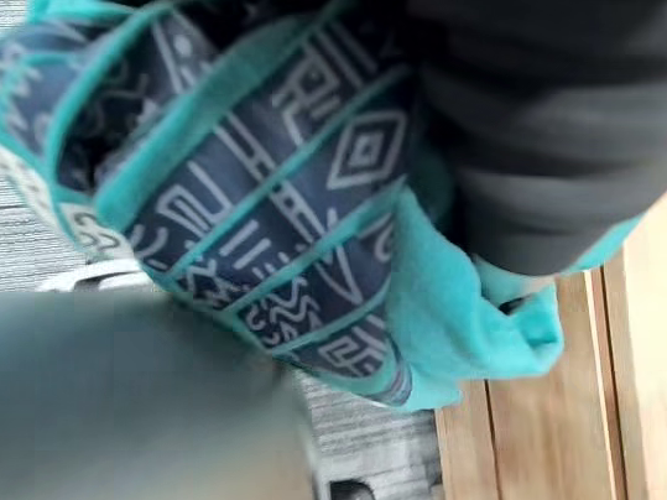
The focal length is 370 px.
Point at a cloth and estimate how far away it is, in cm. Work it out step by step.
Pixel: (259, 161)
Opposite edges: (199, 310), (367, 16)
Size in the image = √((367 − 199)² + (310 − 16)²) = 339 px
Actual size ≈ 5.9 cm
Depth = focal length × actual size ÷ size in the image = 370 × 5.9 ÷ 339 = 6.4 cm
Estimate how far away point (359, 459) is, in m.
0.642
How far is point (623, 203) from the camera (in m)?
0.065
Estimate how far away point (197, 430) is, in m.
0.068
